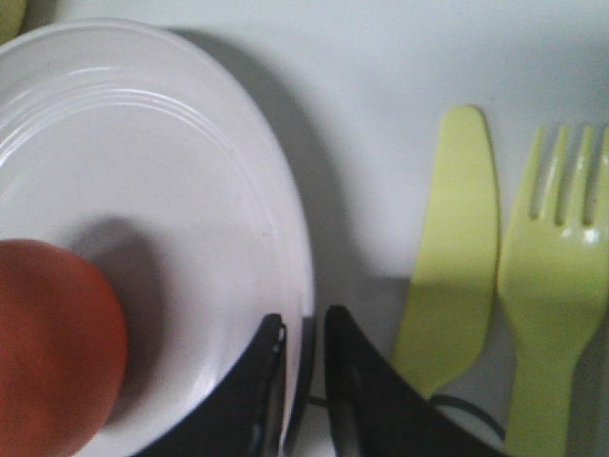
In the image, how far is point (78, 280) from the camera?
0.449 feet

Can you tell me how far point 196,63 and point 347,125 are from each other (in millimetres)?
51

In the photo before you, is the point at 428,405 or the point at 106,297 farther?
the point at 106,297

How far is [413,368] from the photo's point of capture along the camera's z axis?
0.125 meters

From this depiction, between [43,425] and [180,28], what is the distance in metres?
0.137

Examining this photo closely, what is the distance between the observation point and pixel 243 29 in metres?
0.166

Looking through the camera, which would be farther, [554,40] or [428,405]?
[554,40]

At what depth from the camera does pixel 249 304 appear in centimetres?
14.3

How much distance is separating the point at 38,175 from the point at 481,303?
0.166 metres

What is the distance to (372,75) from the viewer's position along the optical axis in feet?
0.478

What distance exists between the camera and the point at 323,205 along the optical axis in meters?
0.145

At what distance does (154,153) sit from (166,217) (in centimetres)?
2.3

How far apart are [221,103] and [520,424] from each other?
0.120 metres

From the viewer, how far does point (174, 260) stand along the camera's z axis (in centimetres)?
15.6

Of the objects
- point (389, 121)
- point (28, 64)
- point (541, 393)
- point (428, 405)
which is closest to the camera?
point (428, 405)

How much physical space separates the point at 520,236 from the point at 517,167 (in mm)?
19

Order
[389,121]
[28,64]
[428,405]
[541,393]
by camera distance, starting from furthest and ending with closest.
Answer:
[28,64] → [389,121] → [541,393] → [428,405]

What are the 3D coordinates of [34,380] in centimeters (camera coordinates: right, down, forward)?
(-6.6, 4.0, 11.7)

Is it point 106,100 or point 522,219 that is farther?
point 106,100

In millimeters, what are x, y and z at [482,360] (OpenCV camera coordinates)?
(46, 36, 121)

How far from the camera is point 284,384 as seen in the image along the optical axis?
0.098 meters

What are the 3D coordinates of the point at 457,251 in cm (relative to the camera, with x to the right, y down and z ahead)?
(4.2, 0.9, 12.6)

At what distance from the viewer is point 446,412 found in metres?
0.122
